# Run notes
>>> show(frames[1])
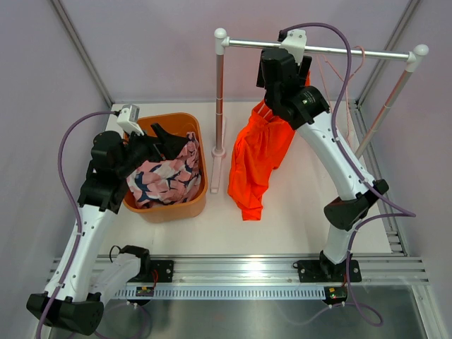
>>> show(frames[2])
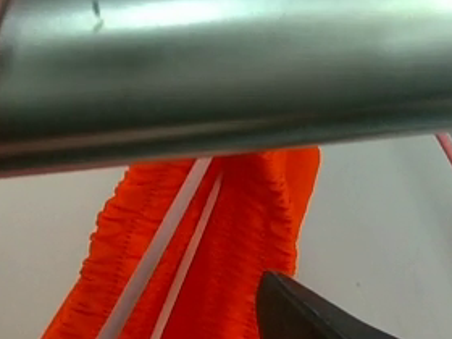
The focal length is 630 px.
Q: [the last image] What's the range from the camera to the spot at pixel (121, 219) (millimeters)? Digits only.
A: 227
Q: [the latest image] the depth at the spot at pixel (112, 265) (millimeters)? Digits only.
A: 225
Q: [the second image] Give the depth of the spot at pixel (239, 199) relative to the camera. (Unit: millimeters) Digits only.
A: 242
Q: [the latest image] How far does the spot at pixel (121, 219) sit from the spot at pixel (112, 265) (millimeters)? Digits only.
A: 17
